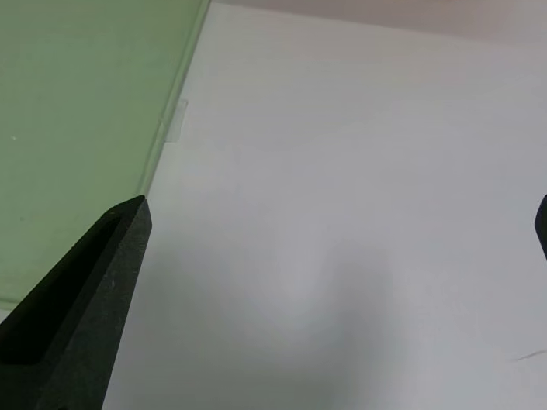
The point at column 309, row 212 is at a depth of two hundred sixty-three millimetres.
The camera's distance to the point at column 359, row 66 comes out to three hundred fifteen millimetres.
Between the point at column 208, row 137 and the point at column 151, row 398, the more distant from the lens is the point at column 208, row 137.
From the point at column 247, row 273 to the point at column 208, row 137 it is eighty-six millimetres.
